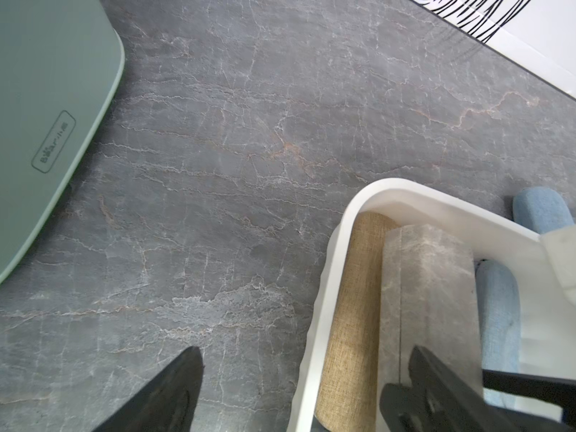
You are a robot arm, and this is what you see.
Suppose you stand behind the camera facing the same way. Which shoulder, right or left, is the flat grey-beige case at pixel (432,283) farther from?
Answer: left
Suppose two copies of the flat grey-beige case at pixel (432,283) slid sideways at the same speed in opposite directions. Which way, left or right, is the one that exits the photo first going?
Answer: right
